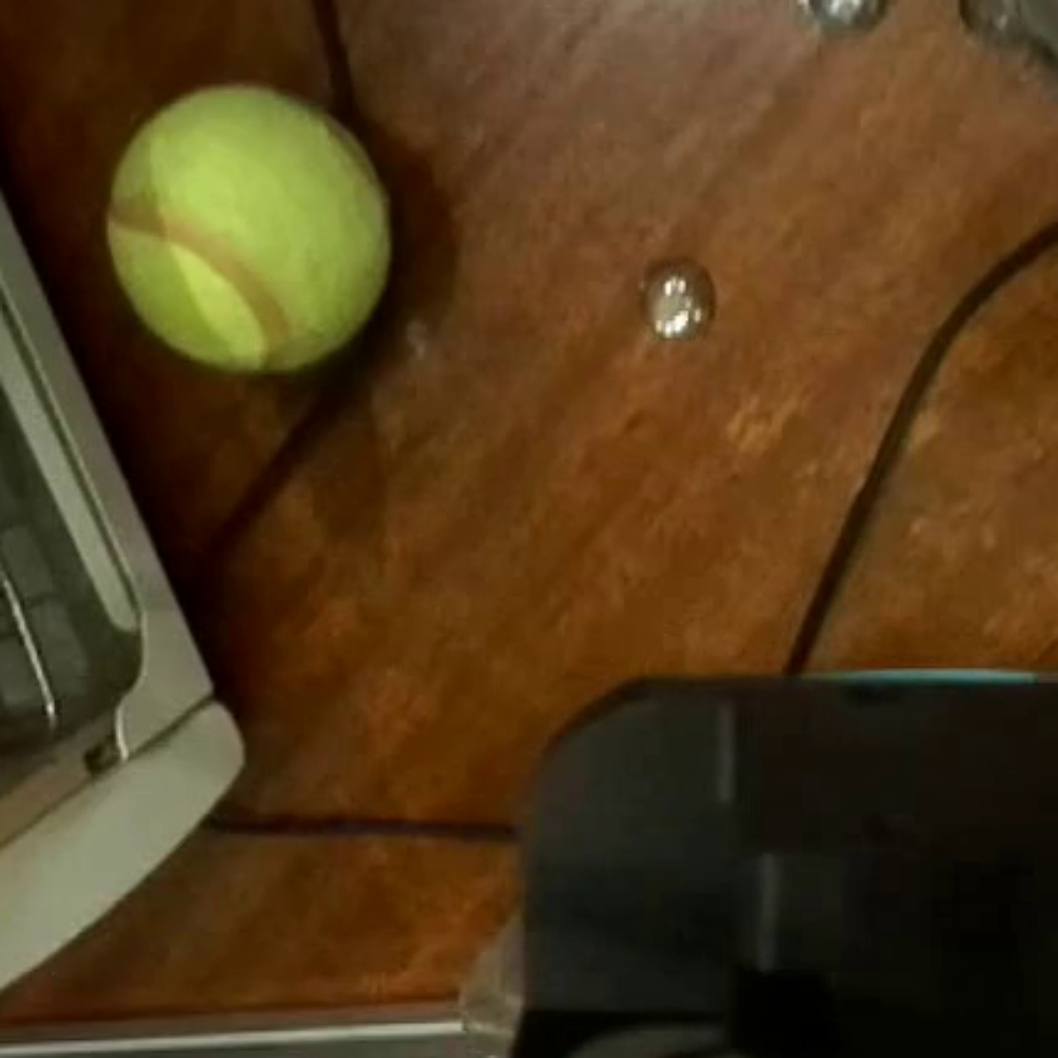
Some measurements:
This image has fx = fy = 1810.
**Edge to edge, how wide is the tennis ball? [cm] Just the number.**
6.1

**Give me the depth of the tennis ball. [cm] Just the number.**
39.3

